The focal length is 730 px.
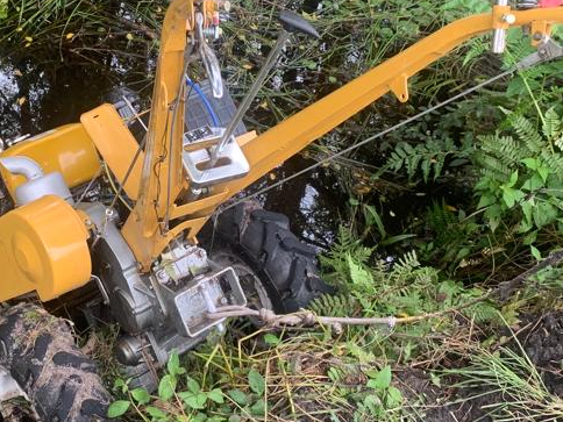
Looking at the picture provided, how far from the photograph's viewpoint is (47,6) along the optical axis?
13.9ft

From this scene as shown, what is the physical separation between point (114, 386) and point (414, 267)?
1.63 metres

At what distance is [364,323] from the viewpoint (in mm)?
2966

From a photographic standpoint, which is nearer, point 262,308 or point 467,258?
point 262,308

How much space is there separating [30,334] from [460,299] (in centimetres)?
178

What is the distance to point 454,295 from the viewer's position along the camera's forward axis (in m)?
3.27

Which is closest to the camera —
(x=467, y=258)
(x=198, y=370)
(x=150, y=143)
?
(x=150, y=143)

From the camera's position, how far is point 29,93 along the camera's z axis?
13.4ft

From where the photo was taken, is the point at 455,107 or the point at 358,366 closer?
the point at 358,366

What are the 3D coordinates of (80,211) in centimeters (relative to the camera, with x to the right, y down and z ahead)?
(-85, 0, 299)

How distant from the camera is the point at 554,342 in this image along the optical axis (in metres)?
2.85

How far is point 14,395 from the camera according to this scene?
9.73ft

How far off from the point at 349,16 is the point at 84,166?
219 centimetres

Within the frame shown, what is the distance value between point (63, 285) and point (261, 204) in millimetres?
1485

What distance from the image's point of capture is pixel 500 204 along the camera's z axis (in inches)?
139

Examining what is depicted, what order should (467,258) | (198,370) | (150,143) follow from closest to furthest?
(150,143) → (198,370) → (467,258)

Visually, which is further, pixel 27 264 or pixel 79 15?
pixel 79 15

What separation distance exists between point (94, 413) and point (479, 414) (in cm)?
137

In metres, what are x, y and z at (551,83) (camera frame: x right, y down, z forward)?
(1.30, -0.63, 3.75)

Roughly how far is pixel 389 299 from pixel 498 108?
1.25 m

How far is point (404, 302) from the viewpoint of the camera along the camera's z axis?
3156 mm

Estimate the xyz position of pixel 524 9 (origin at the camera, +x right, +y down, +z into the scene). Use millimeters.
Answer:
(699, -590, 2222)

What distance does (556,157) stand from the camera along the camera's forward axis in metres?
3.34
